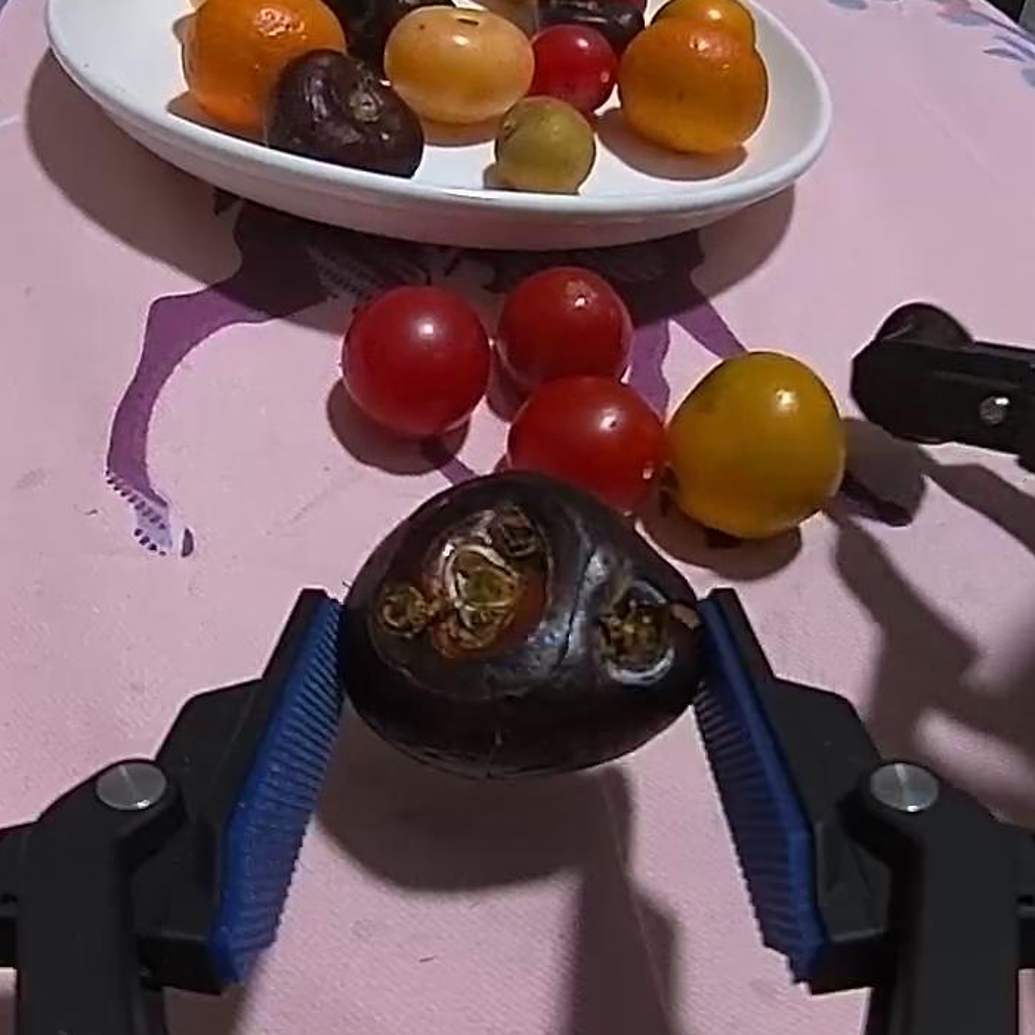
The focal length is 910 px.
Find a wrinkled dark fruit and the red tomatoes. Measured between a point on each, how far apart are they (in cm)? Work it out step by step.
Wrinkled dark fruit: at (522, 667), depth ≈ 10.6 cm
Red tomatoes: at (419, 364), depth ≈ 17.4 cm
Gap in the image plane ≈ 4.3 cm
Depth gap = 17.4 − 10.6 = 6.8 cm
Distance = √(gap in the image plane² + depth gap²) = √(4.3² + 6.8²) = 8.0 cm
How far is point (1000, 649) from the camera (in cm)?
17.8
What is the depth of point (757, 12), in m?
0.325
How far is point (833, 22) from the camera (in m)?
0.452
